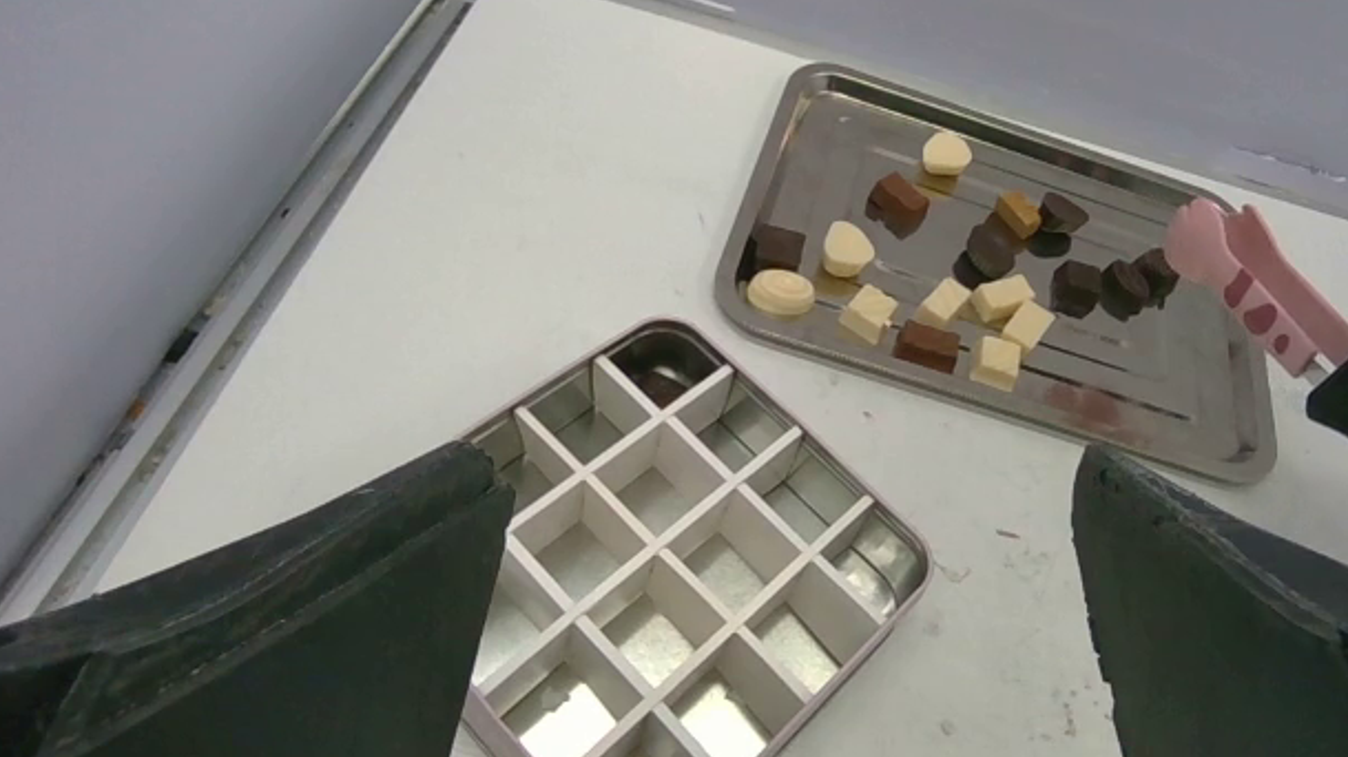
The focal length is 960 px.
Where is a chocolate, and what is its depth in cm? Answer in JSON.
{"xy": [924, 344], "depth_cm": 54.9}
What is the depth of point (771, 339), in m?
0.537
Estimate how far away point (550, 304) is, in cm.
52.3
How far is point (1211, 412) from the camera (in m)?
0.587
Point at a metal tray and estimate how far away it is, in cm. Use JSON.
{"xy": [682, 671], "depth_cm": 36.6}
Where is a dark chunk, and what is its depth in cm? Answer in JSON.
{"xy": [1061, 215], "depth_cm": 64.6}
